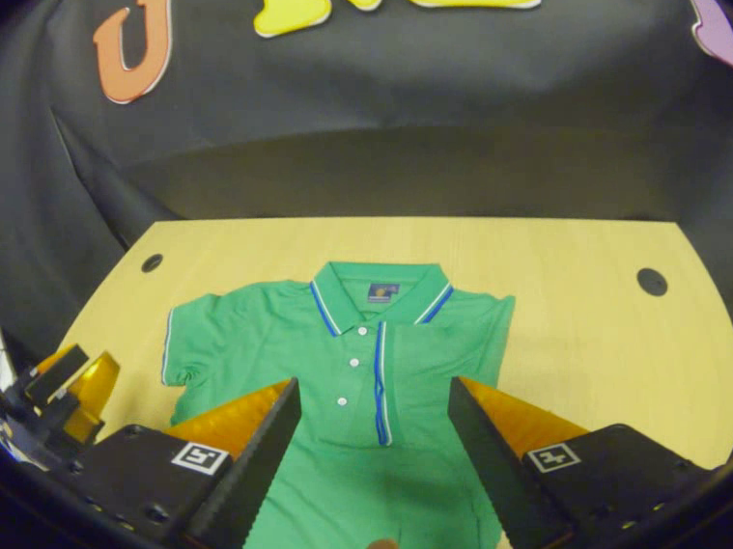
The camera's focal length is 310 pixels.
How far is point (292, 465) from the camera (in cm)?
20.9
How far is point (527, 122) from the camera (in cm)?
30.9
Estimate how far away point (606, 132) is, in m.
0.282
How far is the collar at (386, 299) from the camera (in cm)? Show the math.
Actual size ≈ 15.8 cm
Endpoints: (315, 299), (446, 299)
Size in the image = 446 - 315 = 131 px
Distance from the camera = focal length × actual size / size in the image = 310 × 15.8 / 131 = 37.4 cm
